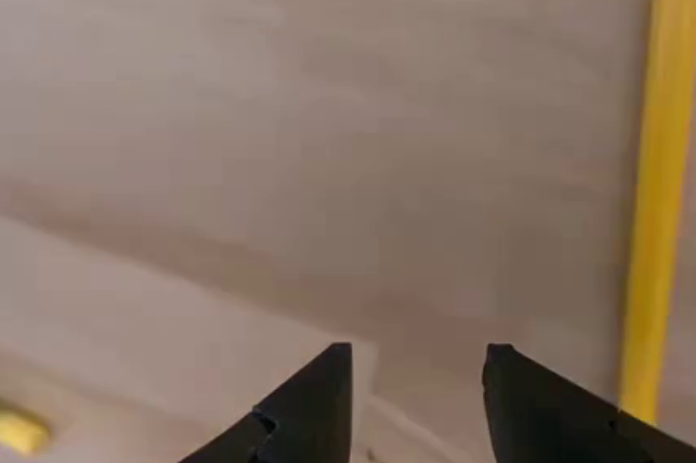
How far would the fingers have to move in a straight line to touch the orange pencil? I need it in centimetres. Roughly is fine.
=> The orange pencil is located 6 cm from the end effector's fingertips.
